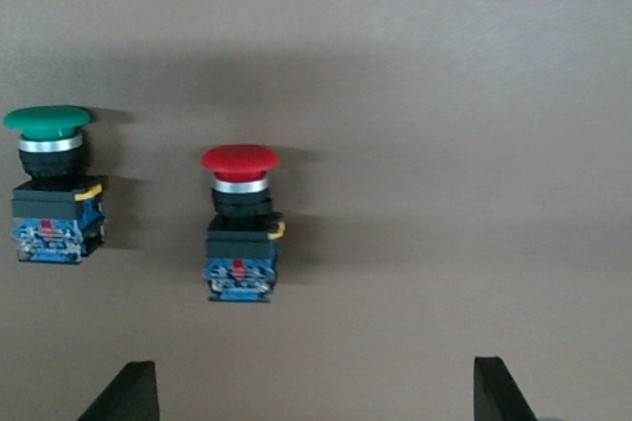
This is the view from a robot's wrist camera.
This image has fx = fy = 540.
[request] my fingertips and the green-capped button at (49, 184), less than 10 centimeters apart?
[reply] No
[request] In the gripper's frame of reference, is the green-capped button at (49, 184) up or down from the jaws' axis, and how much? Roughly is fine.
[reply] You'd move 4 centimeters up.
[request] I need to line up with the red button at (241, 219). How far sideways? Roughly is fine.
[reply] I'd say 4 centimeters left.
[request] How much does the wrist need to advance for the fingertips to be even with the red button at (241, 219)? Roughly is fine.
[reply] Roughly 12 centimeters.
